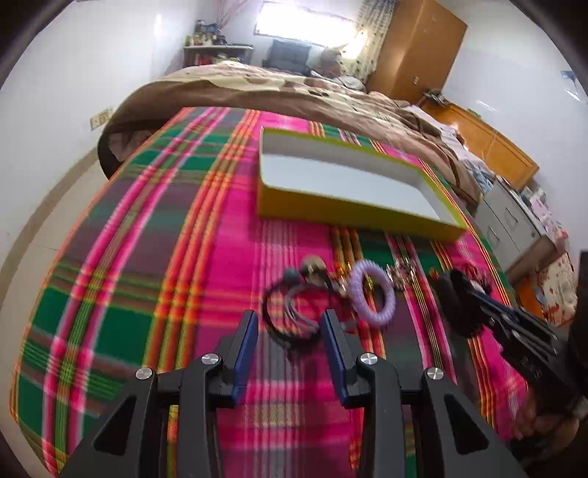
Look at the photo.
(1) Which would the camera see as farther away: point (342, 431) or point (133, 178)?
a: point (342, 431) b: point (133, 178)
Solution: b
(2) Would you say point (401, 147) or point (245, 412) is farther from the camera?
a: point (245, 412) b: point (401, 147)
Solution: b
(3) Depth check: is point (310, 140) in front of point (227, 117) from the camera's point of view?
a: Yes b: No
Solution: a
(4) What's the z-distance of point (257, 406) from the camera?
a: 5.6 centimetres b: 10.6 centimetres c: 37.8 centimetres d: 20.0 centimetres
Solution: b
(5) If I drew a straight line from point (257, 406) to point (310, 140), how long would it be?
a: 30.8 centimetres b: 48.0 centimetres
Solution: a
